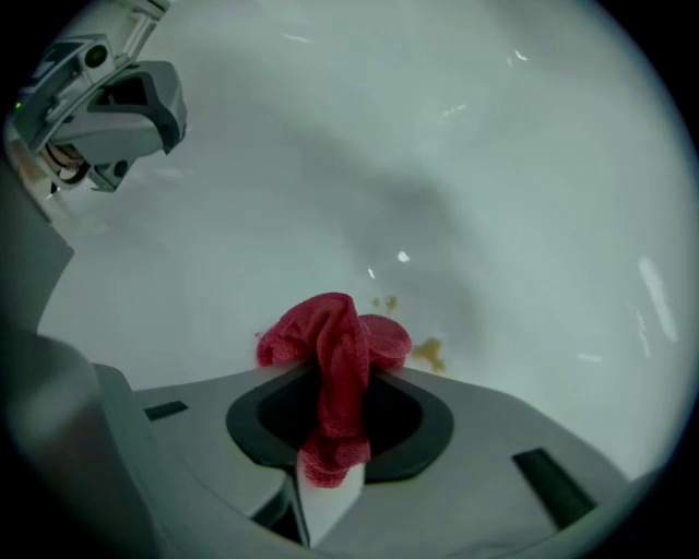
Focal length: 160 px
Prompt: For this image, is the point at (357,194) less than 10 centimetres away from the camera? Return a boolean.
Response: false

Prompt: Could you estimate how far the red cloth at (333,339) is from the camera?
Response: I'd estimate 9.4 centimetres.

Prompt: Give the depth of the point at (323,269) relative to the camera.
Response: Estimated at 16.5 centimetres.

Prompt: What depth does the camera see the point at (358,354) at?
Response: Close to 8.9 centimetres.

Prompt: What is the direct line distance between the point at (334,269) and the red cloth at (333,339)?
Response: I'd say 8.6 centimetres.

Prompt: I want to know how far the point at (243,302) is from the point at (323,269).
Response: Best guess: 9.0 centimetres.

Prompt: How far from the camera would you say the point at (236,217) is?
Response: Estimated at 14.3 centimetres.

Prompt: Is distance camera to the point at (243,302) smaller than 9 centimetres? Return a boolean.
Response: false

